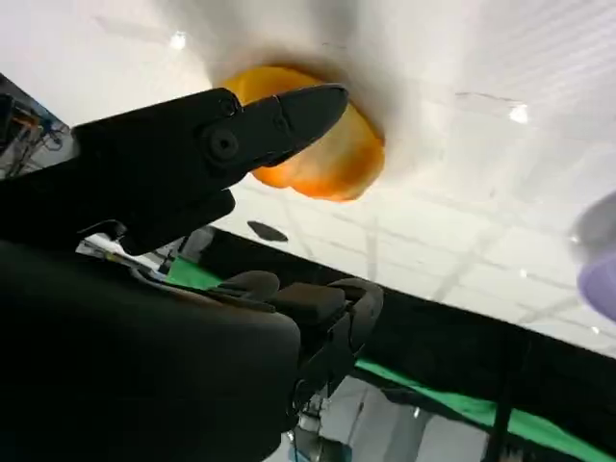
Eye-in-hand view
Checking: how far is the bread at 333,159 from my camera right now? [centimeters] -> 18.6 cm
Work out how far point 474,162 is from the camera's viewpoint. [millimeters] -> 193 mm
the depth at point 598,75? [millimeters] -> 122 mm
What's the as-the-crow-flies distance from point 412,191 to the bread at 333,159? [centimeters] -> 8.6 cm
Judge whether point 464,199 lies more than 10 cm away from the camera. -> yes
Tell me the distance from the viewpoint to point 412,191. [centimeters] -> 25.0 cm
